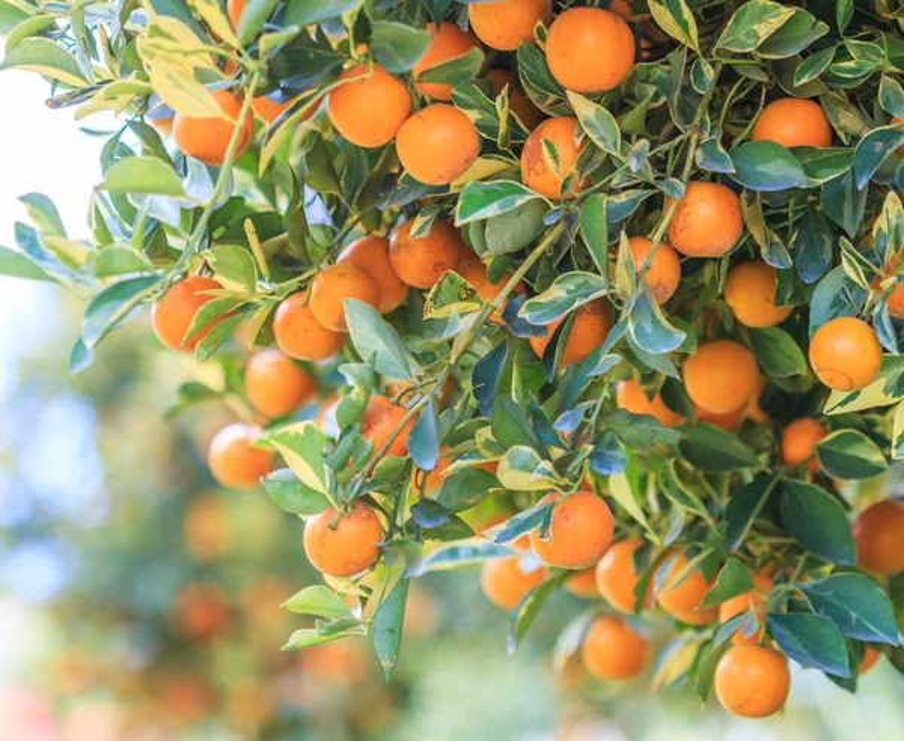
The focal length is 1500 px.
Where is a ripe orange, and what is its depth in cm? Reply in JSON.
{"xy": [589, 50], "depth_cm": 72.6}
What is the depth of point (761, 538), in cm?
94.9
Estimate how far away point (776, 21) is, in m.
0.728
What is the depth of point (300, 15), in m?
0.674
